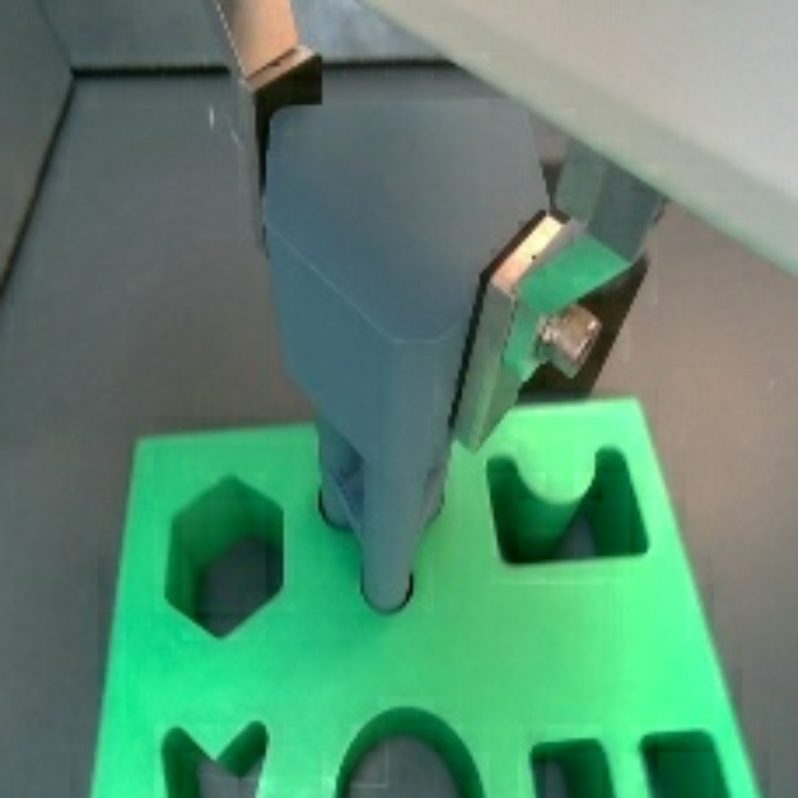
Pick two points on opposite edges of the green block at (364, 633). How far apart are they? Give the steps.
Physical size ≈ 22.9 cm
Edge pixels: (113, 633), (708, 633)
Size in pixels = 708 - 113 = 595 px
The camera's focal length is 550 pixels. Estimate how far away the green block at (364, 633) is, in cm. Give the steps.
Distance = focal length · physical size / size in pixels = 550 · 22.9 / 595 = 21.2 cm
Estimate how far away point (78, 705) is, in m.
0.253
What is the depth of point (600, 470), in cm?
24.9
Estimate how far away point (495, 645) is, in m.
0.207
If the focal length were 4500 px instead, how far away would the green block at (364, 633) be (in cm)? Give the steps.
Distance = focal length · physical size / size in pixels = 4500 · 22.9 / 595 = 173.2 cm
